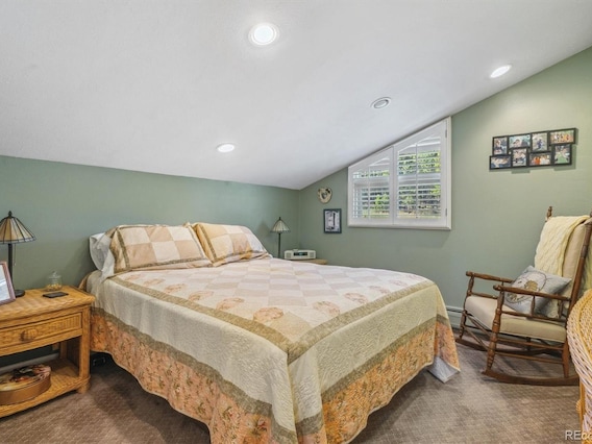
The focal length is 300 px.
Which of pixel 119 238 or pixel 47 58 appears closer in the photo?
pixel 47 58

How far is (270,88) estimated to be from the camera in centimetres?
213

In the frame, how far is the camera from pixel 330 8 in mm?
1638

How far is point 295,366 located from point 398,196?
2.85 meters

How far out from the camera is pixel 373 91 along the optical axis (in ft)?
8.04

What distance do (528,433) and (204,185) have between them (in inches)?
128

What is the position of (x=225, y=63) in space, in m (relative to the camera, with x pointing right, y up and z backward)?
(-0.43, 0.98, -1.83)

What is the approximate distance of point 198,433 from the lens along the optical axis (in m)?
1.58

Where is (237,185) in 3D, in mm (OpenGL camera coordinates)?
(-720, 456, -3655)

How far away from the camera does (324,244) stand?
422 centimetres

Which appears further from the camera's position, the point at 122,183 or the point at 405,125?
the point at 405,125

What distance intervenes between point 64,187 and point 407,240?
3.37m

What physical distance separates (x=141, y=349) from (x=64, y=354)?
105cm

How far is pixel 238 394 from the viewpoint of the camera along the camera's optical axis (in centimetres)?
117

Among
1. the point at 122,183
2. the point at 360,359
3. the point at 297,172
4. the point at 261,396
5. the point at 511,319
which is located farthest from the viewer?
the point at 297,172

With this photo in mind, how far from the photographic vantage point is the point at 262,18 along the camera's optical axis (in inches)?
63.2

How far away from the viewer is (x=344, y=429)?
4.33 ft

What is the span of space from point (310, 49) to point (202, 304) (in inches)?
64.9

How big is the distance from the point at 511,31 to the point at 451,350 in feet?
7.64

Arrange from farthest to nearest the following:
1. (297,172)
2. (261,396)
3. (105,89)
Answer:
(297,172), (105,89), (261,396)

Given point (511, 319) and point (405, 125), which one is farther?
point (405, 125)

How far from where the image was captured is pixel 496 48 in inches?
89.0

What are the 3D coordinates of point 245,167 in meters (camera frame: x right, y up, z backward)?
(-0.56, 0.61, -3.30)
